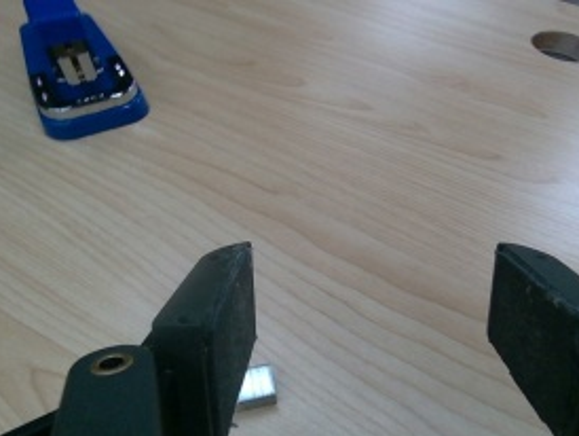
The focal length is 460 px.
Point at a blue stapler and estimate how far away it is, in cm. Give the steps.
Position in the image: (85, 85)
Opposite edges: (28, 77), (115, 51)
Apparent span = √((115 - 28)² + (77 - 51)²) = 91 px
True span ≈ 5.1 cm
Distance from the camera = focal length × true span / apparent span = 460 × 5.1 / 91 = 25.8 cm
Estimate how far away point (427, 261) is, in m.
0.209
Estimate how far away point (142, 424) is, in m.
0.056
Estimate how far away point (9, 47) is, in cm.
31.7
